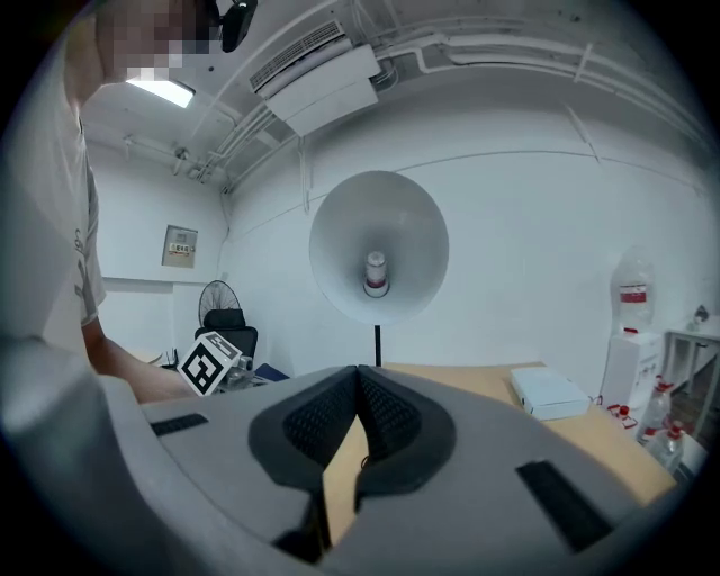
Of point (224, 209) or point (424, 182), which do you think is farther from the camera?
point (224, 209)

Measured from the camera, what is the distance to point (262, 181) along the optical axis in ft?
6.192

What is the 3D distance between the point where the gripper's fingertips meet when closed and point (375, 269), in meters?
0.132

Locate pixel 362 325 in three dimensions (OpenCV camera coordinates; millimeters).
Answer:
(6, 295, 1197)

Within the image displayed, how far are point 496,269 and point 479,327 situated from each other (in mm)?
364

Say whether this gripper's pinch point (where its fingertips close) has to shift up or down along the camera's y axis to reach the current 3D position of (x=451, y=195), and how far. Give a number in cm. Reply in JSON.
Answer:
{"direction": "up", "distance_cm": 64.8}

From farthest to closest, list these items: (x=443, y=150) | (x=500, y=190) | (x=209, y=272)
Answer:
(x=209, y=272), (x=443, y=150), (x=500, y=190)

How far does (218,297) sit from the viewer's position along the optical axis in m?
1.540

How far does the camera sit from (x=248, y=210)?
1981 millimetres

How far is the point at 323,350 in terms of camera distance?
1.331m

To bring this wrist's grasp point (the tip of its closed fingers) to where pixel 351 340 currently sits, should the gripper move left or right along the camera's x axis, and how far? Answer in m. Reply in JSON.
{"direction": "left", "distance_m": 0.070}

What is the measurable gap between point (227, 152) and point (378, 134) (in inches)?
75.52

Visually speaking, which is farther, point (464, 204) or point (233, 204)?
point (233, 204)

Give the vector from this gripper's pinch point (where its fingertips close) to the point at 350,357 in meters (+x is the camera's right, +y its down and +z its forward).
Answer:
(-0.080, 0.496, 1.117)

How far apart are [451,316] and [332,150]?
182.3cm

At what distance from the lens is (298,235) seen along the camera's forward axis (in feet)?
4.970

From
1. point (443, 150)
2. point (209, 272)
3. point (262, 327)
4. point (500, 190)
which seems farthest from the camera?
point (209, 272)

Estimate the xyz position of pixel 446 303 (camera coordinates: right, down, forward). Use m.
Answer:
(0.516, 0.115, 0.978)

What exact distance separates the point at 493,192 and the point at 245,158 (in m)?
2.873

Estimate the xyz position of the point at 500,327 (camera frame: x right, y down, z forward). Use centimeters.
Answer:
(81.6, 25.7, 82.7)

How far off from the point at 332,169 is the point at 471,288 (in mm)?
1535

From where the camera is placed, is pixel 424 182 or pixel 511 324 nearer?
pixel 511 324

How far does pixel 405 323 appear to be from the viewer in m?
1.074

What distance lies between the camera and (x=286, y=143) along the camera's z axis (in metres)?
1.614

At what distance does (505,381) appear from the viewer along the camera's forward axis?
23.99 inches

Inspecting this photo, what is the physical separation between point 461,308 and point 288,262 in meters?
1.485

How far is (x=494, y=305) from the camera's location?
0.852 meters
